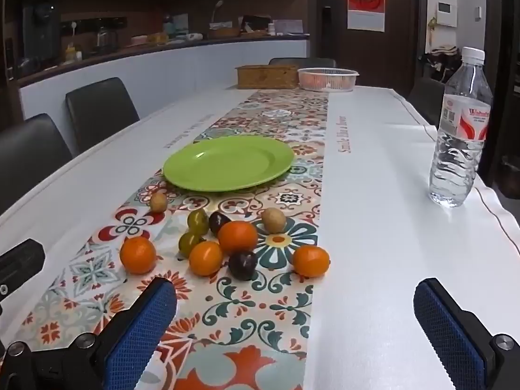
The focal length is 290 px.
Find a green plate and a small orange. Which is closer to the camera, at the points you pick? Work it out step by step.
Green plate: at (243, 160), depth ≈ 49.4 cm
Small orange: at (310, 260), depth ≈ 25.8 cm
Compare the depths: 25.8 < 49.4
Closer: small orange
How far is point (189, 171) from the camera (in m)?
0.454
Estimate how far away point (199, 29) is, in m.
2.133
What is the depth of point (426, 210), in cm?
36.9
